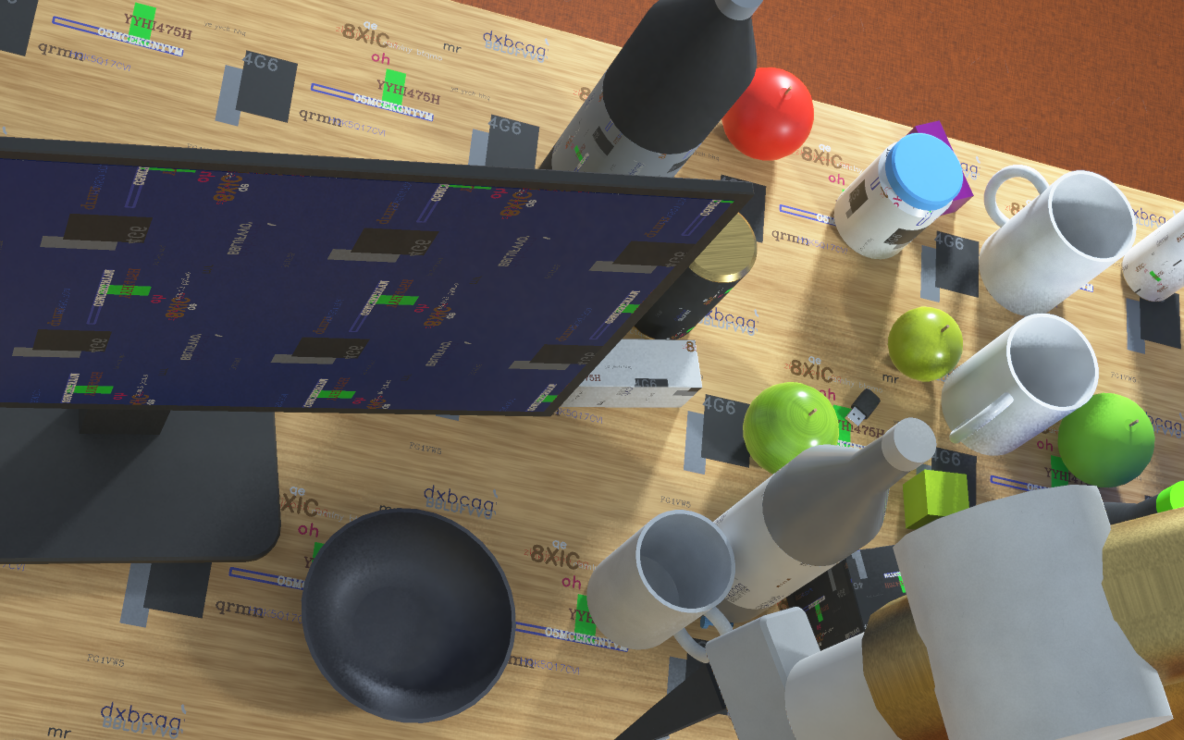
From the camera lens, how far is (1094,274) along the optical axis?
1.695 m

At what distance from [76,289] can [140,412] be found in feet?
0.770

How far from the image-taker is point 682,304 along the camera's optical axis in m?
1.569

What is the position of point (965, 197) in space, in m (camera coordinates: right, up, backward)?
(0.313, 0.145, -1.749)

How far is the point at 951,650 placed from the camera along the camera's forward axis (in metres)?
0.921

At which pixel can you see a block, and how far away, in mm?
[933, 497], 1621 mm

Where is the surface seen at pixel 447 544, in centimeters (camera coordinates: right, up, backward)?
(-10.3, -12.4, -148.0)

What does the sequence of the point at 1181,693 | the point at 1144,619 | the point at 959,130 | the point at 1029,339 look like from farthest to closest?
the point at 959,130 → the point at 1029,339 → the point at 1181,693 → the point at 1144,619

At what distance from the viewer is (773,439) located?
1.571 m

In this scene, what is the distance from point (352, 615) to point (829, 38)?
1730 mm

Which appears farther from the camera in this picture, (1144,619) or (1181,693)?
(1181,693)

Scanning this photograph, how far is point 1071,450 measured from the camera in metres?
1.680

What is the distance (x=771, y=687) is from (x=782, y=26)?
204.1 cm

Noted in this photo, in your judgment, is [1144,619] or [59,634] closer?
[1144,619]

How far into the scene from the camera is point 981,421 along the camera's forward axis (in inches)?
63.36

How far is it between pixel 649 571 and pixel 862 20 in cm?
164.1

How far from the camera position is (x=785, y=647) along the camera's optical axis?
3.406 ft

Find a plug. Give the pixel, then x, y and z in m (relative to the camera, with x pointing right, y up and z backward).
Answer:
(862,407), at (0.215, -0.030, -1.662)

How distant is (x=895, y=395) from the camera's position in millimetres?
1689
